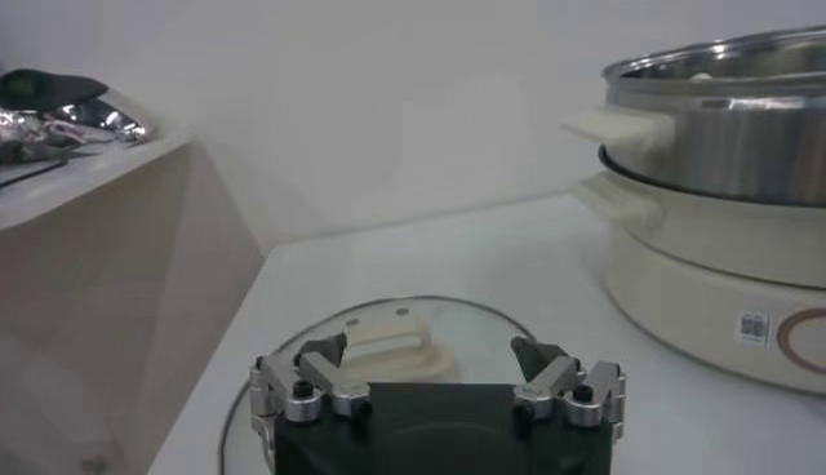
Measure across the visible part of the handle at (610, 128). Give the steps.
Real size ≈ 8.1 cm
Opposite edges: (566, 122), (674, 138)
Size in pixels = √((674 − 566)² + (138 − 122)²) = 109 px
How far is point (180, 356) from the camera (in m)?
0.782
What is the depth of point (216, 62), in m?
0.590
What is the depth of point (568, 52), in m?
0.605
